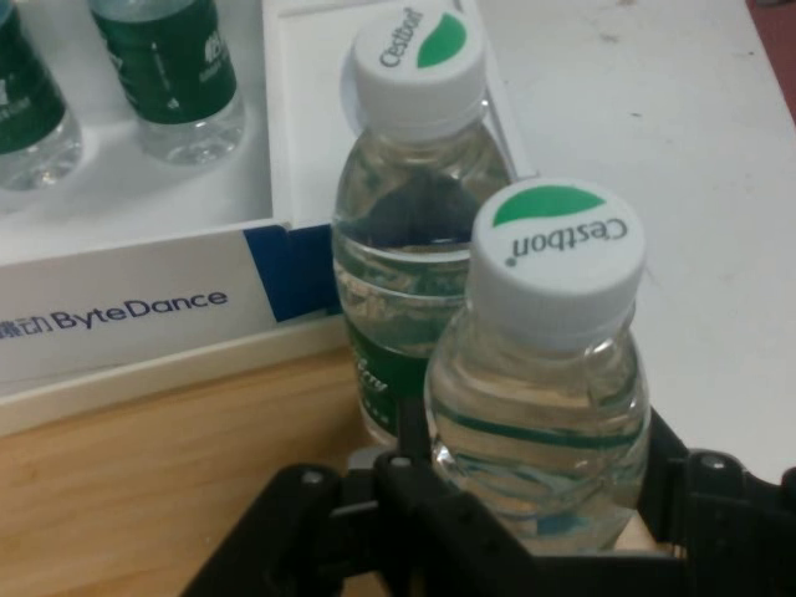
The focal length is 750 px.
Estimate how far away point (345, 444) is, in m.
0.324
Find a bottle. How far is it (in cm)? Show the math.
Location: (169, 55)
Endpoints: (124, 89), (228, 55)
Size in the image = √((228 - 124)² + (89 - 55)²) = 109 px
True size ≈ 5.6 cm
Depth = focal length · true size / size in the image = 750 · 5.6 / 109 = 38.5 cm
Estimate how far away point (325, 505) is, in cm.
12.6
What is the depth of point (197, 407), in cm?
34.0
